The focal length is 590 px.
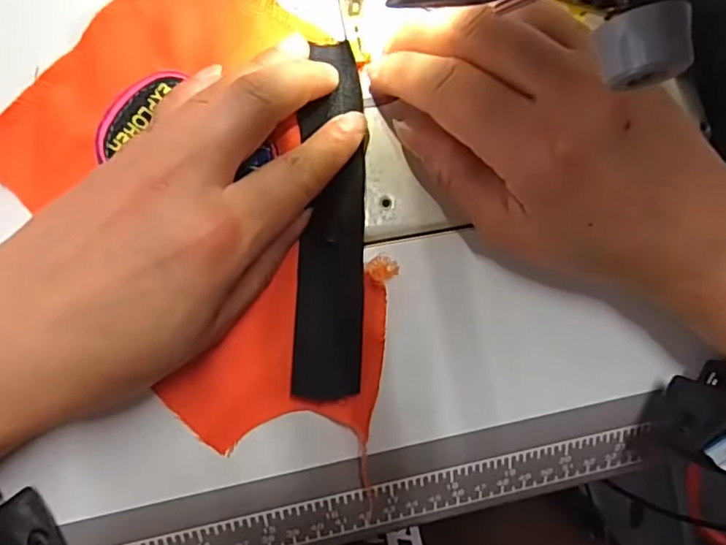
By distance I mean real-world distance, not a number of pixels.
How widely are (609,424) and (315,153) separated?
16.8 cm

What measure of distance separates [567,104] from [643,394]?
0.137m

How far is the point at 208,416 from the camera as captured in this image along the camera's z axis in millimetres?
227

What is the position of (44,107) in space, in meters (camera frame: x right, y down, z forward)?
(-0.119, -0.062, 0.221)

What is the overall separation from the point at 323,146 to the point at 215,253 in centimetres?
6.3

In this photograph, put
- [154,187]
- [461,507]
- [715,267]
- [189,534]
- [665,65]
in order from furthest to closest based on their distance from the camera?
[461,507], [189,534], [715,267], [154,187], [665,65]

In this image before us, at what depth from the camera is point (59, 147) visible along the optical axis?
223 mm

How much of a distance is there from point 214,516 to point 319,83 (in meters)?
0.170

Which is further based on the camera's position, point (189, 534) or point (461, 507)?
point (461, 507)

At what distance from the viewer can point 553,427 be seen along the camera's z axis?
0.246 metres

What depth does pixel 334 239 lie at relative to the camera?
0.231 m

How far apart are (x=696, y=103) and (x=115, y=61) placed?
0.240 m

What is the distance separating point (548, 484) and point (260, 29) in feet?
0.753

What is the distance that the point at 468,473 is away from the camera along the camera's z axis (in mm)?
246

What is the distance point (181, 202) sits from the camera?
181 millimetres

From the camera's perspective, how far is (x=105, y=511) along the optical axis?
0.731 feet

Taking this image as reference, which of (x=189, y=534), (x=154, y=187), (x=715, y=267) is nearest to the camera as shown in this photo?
(x=154, y=187)

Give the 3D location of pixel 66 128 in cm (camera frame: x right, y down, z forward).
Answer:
(-11.3, -5.5, 22.4)

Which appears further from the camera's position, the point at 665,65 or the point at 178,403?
the point at 178,403

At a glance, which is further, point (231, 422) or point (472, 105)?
point (231, 422)

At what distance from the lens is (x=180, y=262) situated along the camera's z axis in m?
0.179

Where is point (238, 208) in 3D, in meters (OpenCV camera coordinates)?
(-0.040, -0.021, 0.188)

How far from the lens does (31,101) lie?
0.219 metres
